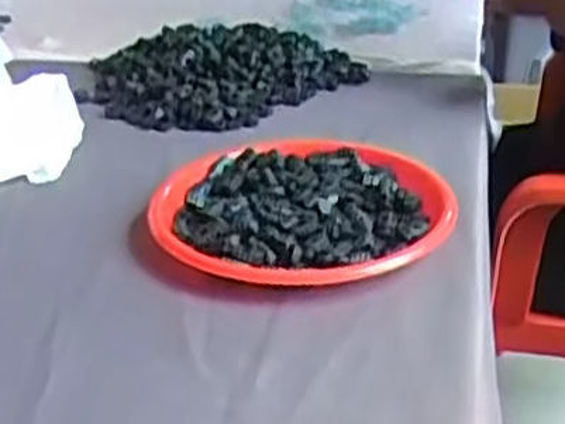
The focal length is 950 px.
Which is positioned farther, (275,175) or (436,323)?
(275,175)

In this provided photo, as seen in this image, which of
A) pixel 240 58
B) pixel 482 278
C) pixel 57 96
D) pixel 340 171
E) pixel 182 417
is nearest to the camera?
pixel 182 417

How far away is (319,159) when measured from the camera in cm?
79.7

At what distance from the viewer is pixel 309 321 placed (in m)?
0.616

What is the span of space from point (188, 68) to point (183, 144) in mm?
134

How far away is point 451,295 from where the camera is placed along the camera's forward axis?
66.2 cm

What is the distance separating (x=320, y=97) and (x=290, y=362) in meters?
0.474

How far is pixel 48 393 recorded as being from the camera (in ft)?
1.838

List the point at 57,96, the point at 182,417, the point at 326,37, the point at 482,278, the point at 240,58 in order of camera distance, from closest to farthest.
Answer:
the point at 182,417, the point at 482,278, the point at 57,96, the point at 240,58, the point at 326,37

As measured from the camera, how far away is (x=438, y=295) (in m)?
0.656

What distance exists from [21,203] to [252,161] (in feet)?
0.636

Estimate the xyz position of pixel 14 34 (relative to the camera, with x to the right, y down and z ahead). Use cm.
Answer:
(-34.8, -23.1, 125.4)

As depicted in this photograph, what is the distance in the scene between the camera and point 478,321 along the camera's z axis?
658mm

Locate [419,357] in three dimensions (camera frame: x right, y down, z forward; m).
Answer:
(0.086, 0.091, 0.597)

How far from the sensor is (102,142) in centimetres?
89.0

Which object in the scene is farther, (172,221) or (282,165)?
(282,165)

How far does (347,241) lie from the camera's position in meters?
0.688

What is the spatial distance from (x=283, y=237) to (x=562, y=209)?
311 millimetres

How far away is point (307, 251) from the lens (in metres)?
0.681

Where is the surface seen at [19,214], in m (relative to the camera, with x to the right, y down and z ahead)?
(-0.211, 0.002, 0.773)

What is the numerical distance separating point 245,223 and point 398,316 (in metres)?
0.143

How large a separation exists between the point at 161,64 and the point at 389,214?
1.280 feet

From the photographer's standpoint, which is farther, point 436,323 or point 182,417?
point 436,323
